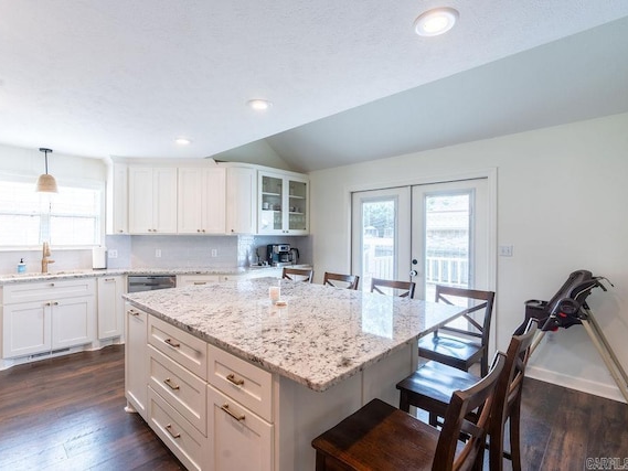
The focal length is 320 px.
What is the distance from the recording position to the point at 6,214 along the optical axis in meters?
3.47

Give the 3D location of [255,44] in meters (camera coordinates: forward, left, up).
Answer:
(1.63, 0.31, 0.99)

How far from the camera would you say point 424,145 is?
3.71 m

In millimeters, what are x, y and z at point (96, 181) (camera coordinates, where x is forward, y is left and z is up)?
(4072, 2886, 717)

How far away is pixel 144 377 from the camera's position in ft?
6.85

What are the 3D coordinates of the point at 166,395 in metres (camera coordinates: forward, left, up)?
(1.86, 0.89, -0.96)

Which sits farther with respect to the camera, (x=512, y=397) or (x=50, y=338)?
(x=50, y=338)

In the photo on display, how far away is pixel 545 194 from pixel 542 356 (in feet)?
4.97

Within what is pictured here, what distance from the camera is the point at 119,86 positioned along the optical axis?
2.07m

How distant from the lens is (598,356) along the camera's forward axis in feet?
9.14

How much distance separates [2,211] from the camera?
3446mm

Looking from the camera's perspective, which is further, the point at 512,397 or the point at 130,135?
the point at 130,135

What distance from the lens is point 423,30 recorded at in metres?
1.52

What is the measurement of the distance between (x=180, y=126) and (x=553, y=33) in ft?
8.97

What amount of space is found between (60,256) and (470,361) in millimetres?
4511

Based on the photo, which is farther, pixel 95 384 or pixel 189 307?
pixel 95 384

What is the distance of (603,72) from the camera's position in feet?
8.06

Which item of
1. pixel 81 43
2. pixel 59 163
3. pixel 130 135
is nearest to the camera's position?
pixel 81 43

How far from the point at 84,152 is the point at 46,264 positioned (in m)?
1.40

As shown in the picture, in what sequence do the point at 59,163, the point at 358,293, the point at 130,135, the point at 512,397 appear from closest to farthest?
the point at 512,397 < the point at 358,293 < the point at 130,135 < the point at 59,163

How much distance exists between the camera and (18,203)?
3.54 m

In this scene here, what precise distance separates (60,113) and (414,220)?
145 inches

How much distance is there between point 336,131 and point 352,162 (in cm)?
63
